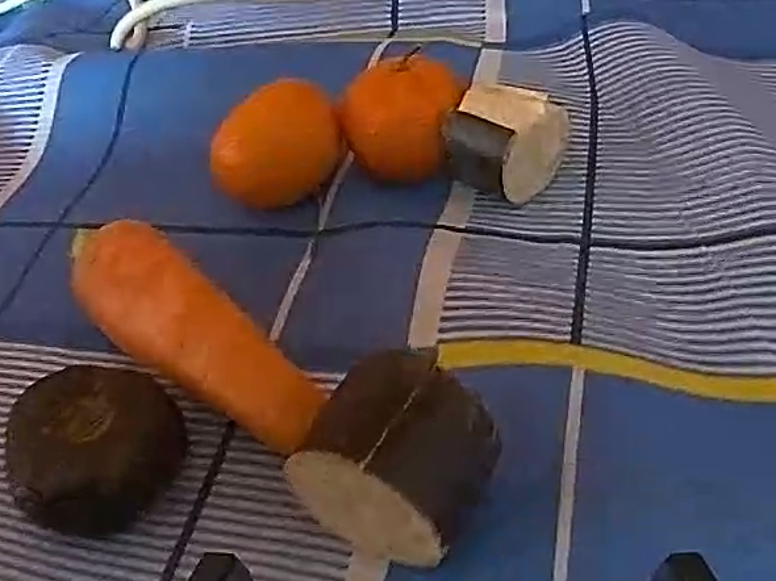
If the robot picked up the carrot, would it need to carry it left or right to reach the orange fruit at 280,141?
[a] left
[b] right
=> b
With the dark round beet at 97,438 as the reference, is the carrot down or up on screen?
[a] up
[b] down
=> a
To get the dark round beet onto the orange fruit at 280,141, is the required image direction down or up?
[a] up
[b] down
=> a
